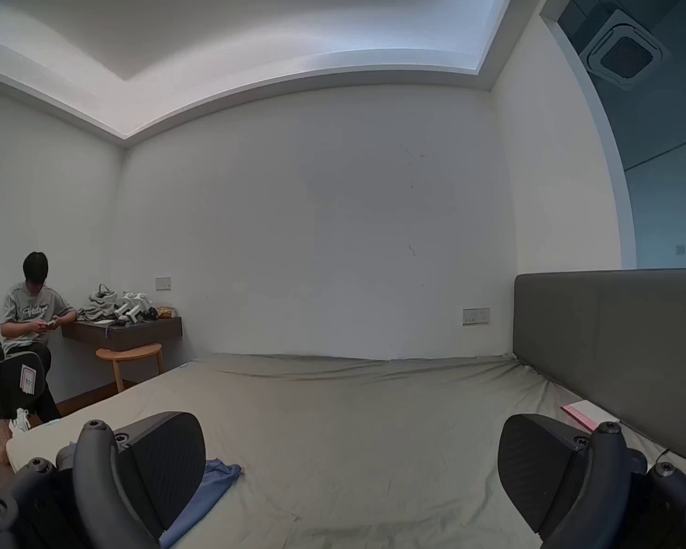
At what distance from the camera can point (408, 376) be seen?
3.947 ft

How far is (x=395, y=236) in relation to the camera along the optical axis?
1507mm

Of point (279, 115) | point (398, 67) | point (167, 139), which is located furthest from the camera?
point (167, 139)

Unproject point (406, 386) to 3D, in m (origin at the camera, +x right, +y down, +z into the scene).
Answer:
(0.282, 0.496, 1.073)

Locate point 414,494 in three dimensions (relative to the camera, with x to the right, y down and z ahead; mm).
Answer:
(156, 487, 433)

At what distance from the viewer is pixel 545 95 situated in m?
0.853

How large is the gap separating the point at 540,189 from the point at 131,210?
9.866 ft

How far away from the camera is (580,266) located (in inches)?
32.49

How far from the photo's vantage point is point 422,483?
1.531 feet

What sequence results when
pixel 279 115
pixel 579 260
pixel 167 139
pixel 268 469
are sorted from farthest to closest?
pixel 167 139 → pixel 279 115 → pixel 579 260 → pixel 268 469

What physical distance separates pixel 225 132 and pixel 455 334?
2.131m

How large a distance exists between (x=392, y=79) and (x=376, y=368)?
73.61 inches

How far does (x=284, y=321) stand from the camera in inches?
62.21

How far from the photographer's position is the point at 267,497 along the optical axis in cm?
43.0

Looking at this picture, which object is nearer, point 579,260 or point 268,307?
point 579,260

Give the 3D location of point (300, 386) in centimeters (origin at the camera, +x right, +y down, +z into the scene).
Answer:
(-20.1, 51.1, 112.6)

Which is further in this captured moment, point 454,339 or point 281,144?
point 281,144

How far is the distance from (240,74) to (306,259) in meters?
1.615

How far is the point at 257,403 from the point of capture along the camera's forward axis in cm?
93.0

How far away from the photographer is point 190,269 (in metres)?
1.690

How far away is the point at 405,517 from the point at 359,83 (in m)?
2.184

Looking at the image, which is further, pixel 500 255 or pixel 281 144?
pixel 281 144

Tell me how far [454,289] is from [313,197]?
1.012 meters
